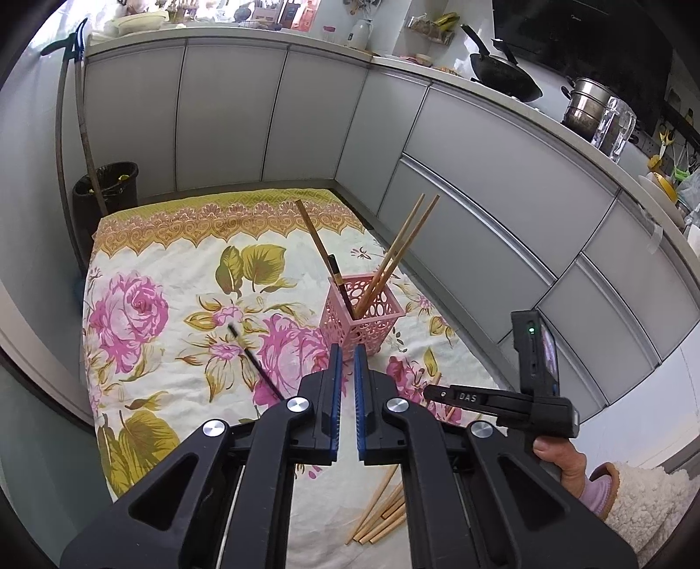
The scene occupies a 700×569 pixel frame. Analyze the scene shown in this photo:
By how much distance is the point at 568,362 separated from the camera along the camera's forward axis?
589 mm

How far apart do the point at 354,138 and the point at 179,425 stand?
129.1 centimetres

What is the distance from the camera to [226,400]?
28.3 cm

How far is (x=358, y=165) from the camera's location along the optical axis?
119.4 cm

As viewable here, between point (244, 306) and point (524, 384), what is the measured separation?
0.374m

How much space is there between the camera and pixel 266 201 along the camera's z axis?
0.594 m

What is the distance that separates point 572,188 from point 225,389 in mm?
863

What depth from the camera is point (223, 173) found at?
1008 mm

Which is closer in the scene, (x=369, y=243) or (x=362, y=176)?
(x=369, y=243)

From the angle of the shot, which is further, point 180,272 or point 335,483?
point 180,272

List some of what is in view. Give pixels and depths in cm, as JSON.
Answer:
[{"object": "black chopstick", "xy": [255, 362], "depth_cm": 33.4}]

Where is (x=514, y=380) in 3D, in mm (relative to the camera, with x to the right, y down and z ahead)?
(574, 327, 775)

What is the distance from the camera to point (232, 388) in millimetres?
298

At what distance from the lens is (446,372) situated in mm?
404

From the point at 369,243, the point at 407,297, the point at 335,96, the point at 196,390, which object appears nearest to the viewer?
the point at 196,390

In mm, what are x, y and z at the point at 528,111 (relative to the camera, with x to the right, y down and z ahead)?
(495, -484, 506)

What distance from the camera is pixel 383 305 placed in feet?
1.185

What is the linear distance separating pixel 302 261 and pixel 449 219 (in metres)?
0.604
